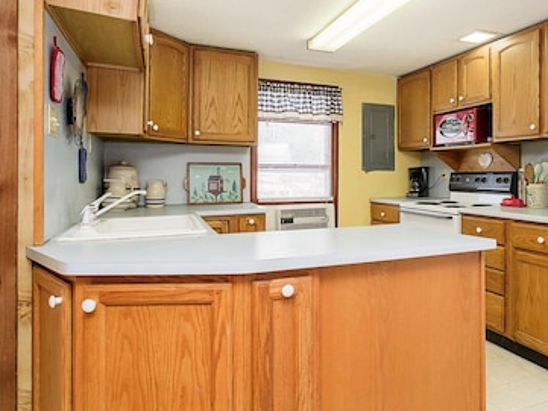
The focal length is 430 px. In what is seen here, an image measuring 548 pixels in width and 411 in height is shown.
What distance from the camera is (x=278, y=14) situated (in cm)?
278

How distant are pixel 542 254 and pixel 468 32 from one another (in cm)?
171

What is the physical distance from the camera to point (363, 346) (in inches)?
53.3

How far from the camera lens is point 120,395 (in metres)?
1.32

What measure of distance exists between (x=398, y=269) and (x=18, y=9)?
156 cm

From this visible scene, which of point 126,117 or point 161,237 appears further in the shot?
point 126,117

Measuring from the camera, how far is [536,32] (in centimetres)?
259

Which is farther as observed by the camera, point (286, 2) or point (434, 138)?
point (434, 138)

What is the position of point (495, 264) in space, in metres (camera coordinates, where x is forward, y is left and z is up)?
(2.70, -1.50, -0.40)

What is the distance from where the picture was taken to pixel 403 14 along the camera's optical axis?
262 centimetres

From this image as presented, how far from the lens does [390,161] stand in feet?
14.5

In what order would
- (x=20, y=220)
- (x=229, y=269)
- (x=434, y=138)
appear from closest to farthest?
(x=229, y=269), (x=20, y=220), (x=434, y=138)

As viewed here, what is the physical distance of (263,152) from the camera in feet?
13.7

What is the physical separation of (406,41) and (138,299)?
9.33 ft

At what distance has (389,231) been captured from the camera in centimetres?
170

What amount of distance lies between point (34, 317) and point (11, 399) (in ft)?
0.90

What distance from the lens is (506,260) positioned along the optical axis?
2608 millimetres

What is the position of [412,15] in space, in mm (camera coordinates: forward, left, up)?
(2631, -920, 1267)

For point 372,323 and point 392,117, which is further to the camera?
point 392,117

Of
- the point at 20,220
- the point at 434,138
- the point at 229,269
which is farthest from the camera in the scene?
the point at 434,138

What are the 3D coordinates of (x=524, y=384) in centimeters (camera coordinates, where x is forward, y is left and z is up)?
(225, -140, -100)

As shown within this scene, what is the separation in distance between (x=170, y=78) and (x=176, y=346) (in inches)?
101

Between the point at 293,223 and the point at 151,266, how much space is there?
2.87 metres
